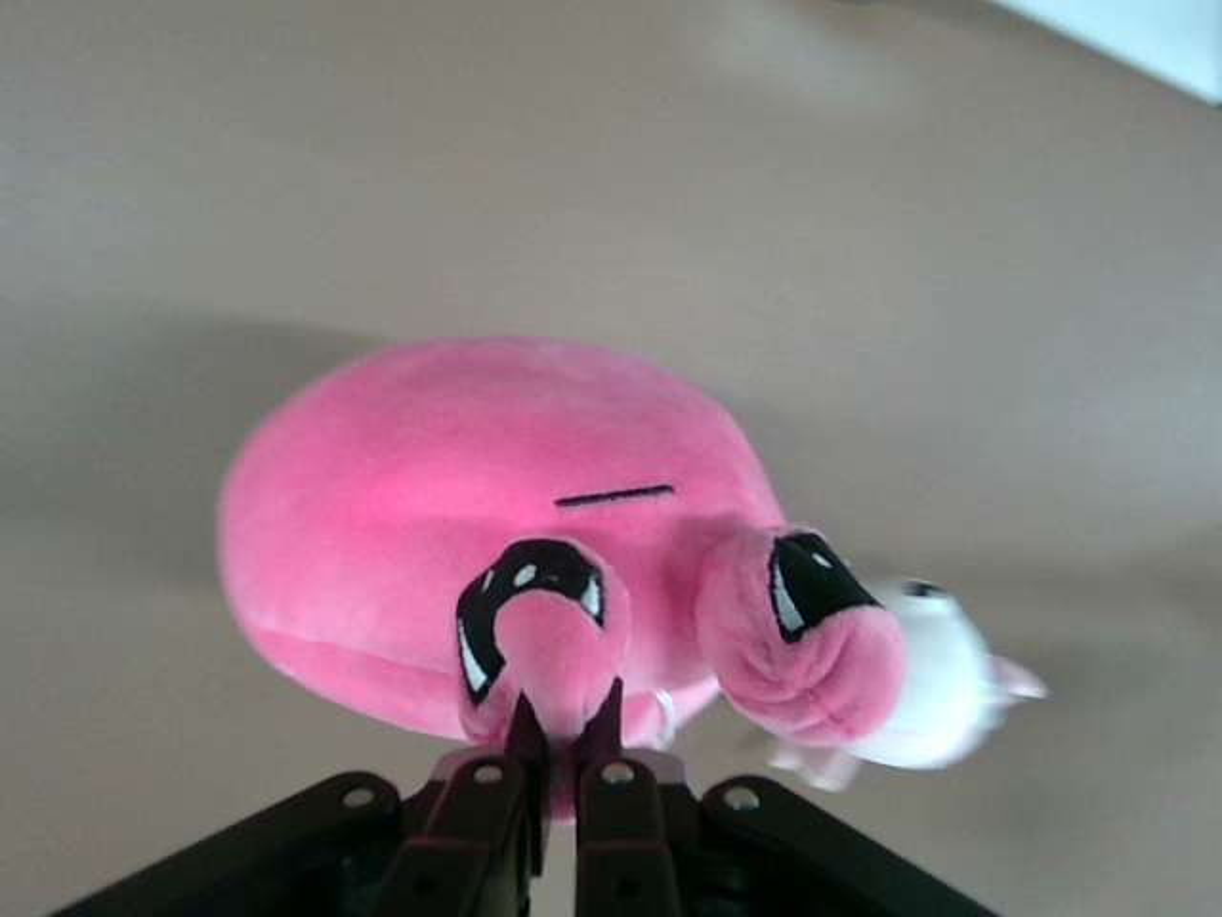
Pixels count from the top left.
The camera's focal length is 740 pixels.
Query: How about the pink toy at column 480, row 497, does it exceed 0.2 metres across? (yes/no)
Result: No
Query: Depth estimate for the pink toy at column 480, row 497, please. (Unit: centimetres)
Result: 20.2 centimetres
